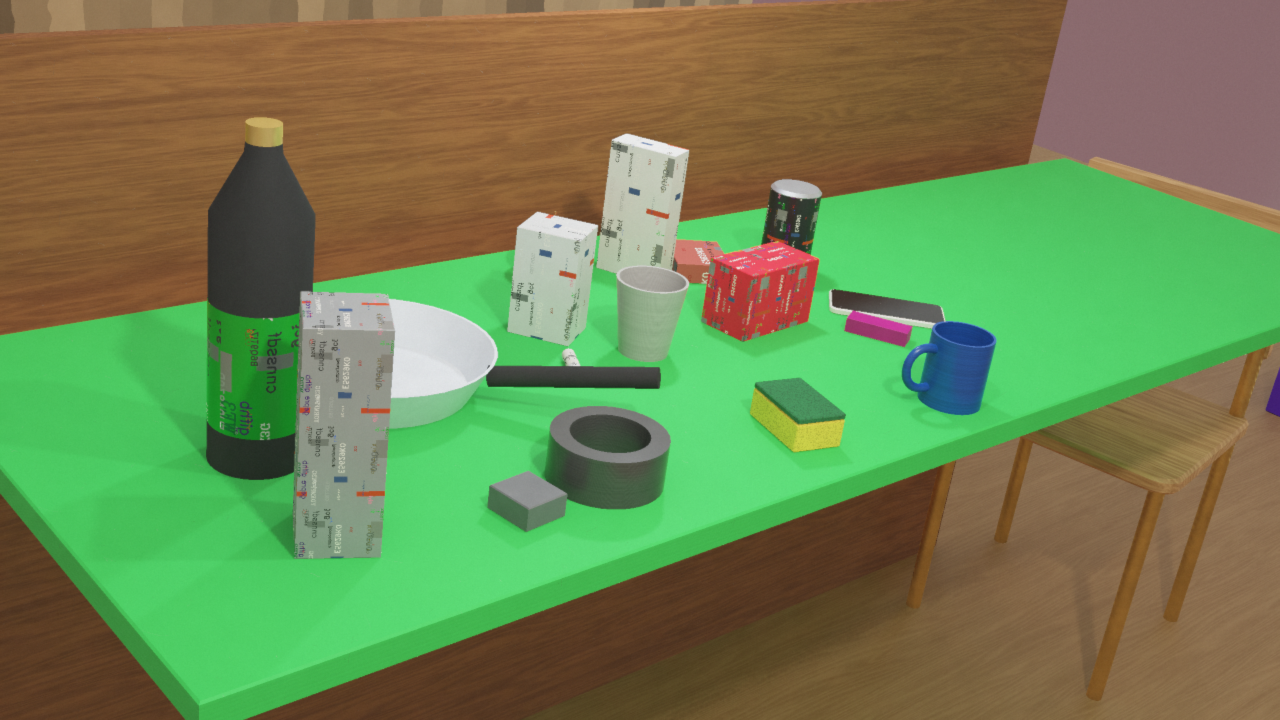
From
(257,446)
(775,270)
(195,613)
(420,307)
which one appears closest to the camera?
(195,613)

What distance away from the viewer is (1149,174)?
2.777 metres

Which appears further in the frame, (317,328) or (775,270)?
(775,270)

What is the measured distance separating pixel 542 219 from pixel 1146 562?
6.634 ft

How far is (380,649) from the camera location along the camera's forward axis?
1114mm

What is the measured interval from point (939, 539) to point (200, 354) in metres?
1.997

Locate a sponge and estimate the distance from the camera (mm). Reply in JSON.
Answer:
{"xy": [797, 414], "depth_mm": 1472}

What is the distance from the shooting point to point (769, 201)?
1896 millimetres

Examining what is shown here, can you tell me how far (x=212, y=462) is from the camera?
51.42 inches

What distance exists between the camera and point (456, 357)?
1.556m

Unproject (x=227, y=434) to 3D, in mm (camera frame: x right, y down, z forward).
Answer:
(-358, 65, 1283)

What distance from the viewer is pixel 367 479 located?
1.177 metres

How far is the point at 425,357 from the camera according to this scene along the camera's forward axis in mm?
1564

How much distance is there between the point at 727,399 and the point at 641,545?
0.329m

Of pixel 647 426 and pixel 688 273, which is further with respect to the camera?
pixel 688 273

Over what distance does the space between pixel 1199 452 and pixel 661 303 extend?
4.633 feet

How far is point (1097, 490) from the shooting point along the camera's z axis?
3446 mm

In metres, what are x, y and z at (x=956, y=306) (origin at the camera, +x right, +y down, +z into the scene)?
(0.411, -0.069, 1.919)

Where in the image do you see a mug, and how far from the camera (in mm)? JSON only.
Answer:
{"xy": [952, 367], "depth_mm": 1590}
